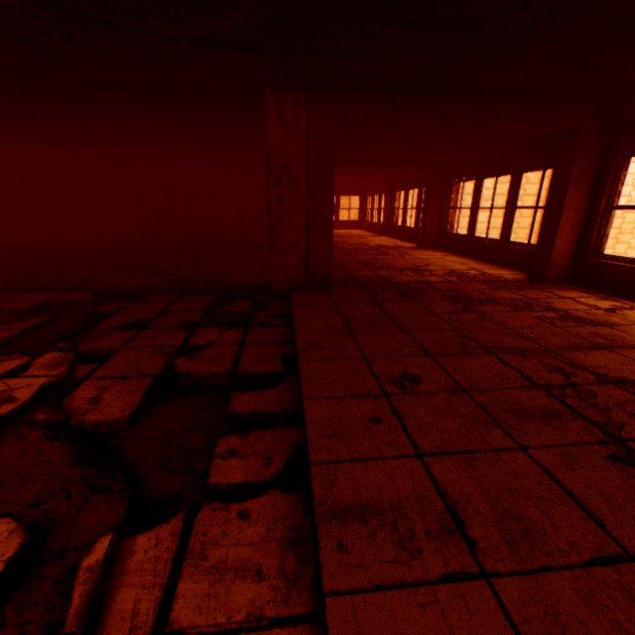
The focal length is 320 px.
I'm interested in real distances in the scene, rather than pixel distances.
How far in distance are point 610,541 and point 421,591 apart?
780mm

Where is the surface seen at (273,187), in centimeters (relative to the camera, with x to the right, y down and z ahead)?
(-63, -186, 452)

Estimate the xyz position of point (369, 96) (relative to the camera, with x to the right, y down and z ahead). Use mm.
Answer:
(703, -2980, 4285)

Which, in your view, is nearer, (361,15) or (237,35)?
(361,15)

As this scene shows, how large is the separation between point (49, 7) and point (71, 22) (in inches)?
8.7

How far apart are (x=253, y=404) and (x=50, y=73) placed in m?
5.06

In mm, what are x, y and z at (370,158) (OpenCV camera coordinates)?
(1528, -4585, 9141)

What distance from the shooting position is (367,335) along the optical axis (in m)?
3.10

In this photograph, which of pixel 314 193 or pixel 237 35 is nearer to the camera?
pixel 237 35

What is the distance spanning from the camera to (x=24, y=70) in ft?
12.4

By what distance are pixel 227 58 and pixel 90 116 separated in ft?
12.5

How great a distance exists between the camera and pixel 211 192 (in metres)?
9.00

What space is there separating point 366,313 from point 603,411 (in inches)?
89.2

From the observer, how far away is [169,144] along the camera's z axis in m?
7.81

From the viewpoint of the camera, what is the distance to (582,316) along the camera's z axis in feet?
12.3

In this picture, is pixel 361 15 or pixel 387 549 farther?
pixel 361 15

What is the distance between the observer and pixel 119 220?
8.98 metres

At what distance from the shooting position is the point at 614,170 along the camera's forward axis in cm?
475

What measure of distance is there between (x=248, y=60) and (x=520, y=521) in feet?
14.3

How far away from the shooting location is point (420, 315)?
12.2ft

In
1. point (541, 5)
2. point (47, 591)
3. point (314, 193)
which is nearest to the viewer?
point (47, 591)

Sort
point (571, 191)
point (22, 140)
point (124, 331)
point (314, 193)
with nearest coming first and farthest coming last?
point (124, 331)
point (314, 193)
point (571, 191)
point (22, 140)

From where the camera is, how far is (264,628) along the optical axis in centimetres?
99
